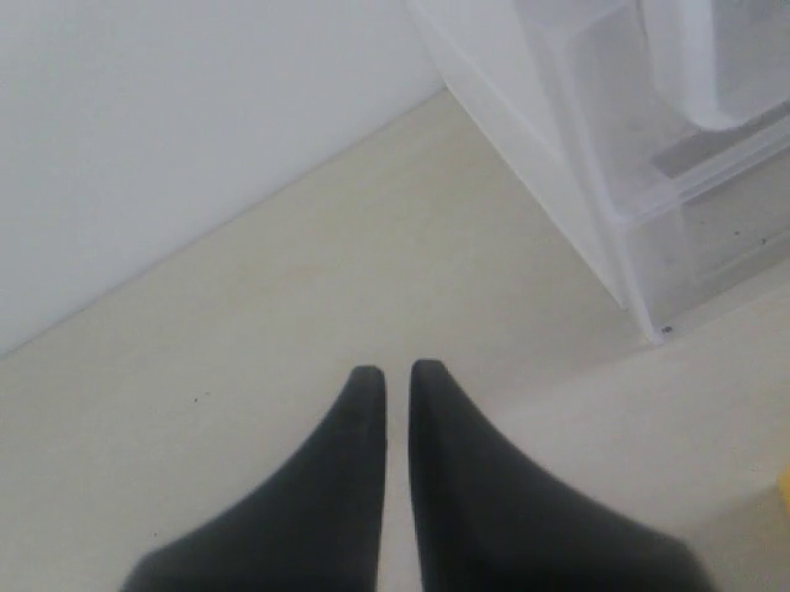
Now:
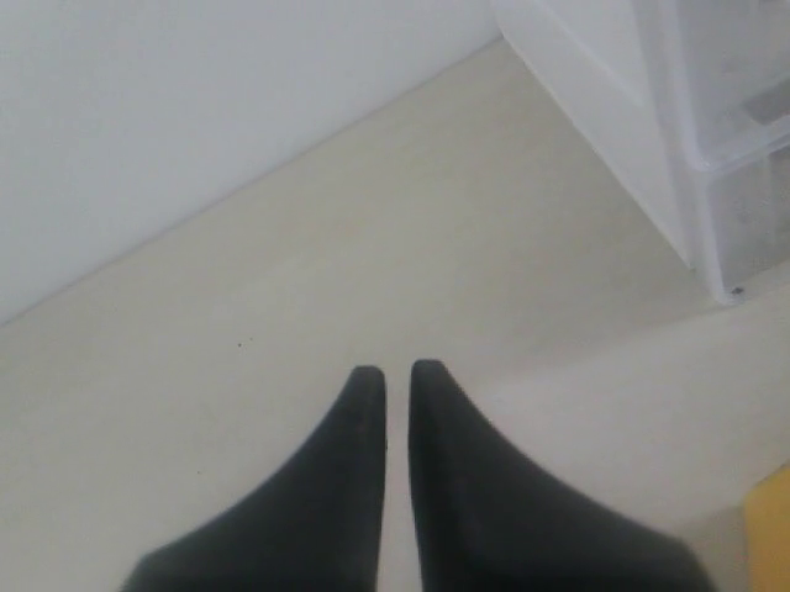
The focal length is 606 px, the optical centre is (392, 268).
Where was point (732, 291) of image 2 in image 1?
[662, 330]
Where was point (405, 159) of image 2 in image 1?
[357, 206]
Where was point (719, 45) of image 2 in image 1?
[620, 110]
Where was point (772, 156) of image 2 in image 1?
[683, 205]
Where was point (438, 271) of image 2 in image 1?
[390, 317]
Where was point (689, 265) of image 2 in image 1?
[622, 305]
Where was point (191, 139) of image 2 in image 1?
[144, 193]
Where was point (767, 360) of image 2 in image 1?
[696, 396]
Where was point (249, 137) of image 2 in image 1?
[203, 189]
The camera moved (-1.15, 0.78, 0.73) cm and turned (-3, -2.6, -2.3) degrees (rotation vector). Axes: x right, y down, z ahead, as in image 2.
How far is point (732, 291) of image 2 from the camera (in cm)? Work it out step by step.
In image 1: (662, 330)
Lens distortion: small
Without the rotation = (662, 330) rotated by (3, 2.6, 2.3) degrees = (692, 311)
Disparity in x = 692 - 732 = -40 px
Pixels from centre = 692 - 392 = 300 px
Depth = (focal length * move right - pixels from centre * move ahead) / disparity = (606 * (-1.15) - 300 * 0.73) / (-40) = (-696.9 - 219) / (-40) = -915.9 / (-40) = 22.9 cm
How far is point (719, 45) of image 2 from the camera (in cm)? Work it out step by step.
In image 1: (620, 110)
Lens distortion: small
Without the rotation = (620, 110) rotated by (3, 2.6, 2.3) degrees = (663, 83)
Disparity in x = 663 - 719 = -56 px
Pixels from centre = 663 - 392 = 271 px
Depth = (focal length * move right - pixels from centre * move ahead) / disparity = (606 * (-1.15) - 271 * 0.73) / (-56) = (-696.9 - 197.83) / (-56) = -894.73 / (-56) = 16.0 cm
